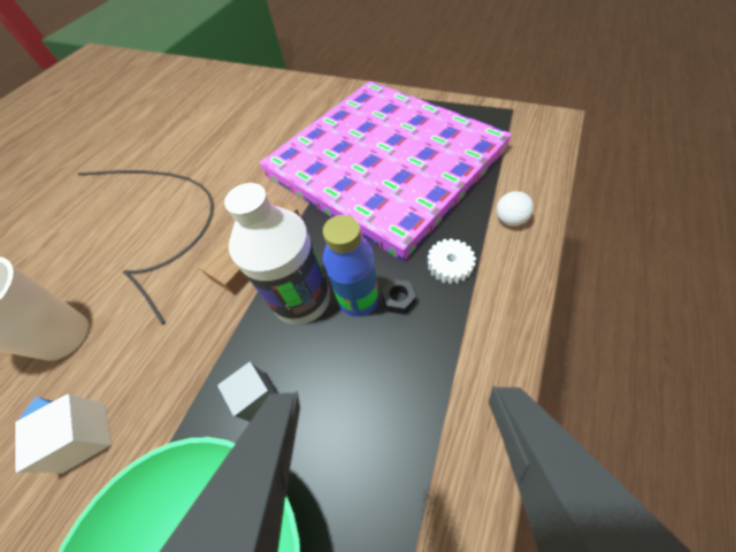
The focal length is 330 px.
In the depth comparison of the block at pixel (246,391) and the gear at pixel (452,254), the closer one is the block.
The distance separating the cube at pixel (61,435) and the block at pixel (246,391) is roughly 15.6 centimetres.
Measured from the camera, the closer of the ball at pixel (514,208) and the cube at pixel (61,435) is the cube.
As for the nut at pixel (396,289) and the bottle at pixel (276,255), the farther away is the nut.
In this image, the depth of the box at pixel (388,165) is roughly 44.5 centimetres.
